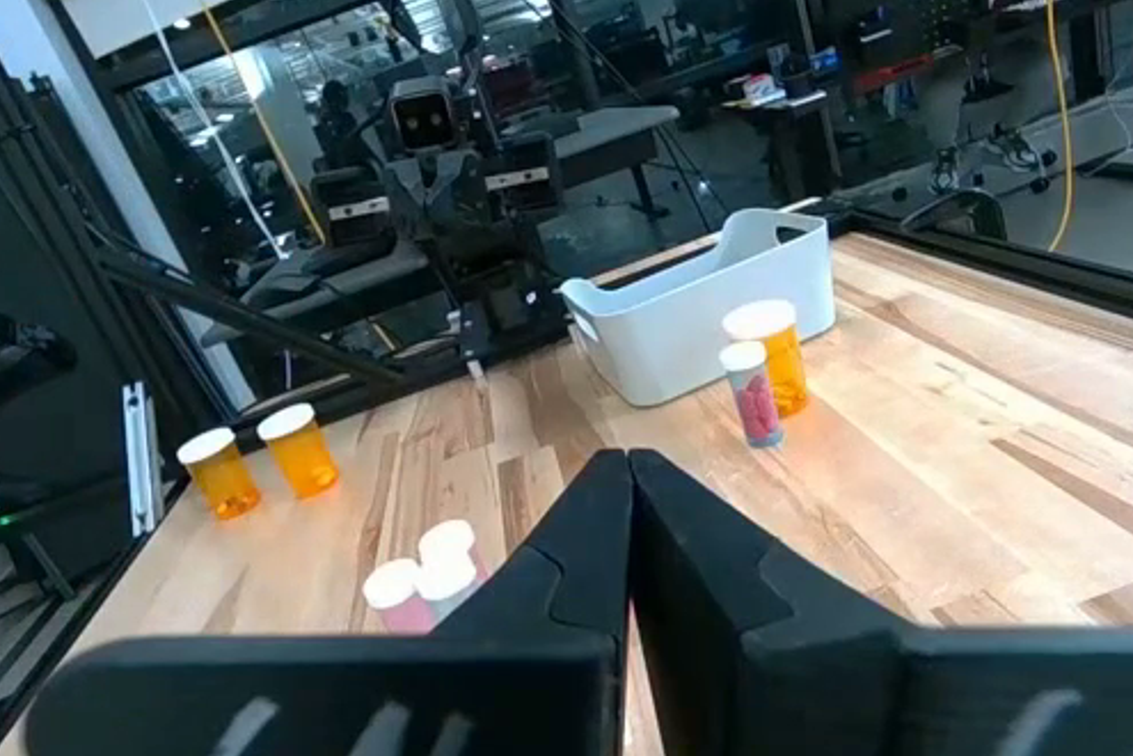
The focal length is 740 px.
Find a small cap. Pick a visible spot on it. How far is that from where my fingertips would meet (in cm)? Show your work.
Where the fingertips would meet: at (637, 478), depth ≈ 10.9 cm
Small cap: at (765, 317), depth ≈ 48.1 cm
Ahead = object depth − fingertip depth = 48.1 − 10.9 = 37.2 cm
Right of the fingertips ≈ 11.9 cm
Down from the fingertips ≈ -4.1 cm
Straight-line distance = √(ahead² + right² + down²) = √(37.2² + 11.9² + (-4.1)²) = 39.3 cm
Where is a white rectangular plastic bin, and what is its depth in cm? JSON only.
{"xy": [648, 335], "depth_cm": 52.2}
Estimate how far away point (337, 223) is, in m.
0.57
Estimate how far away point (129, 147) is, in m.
3.11
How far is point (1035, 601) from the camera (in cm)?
28.7
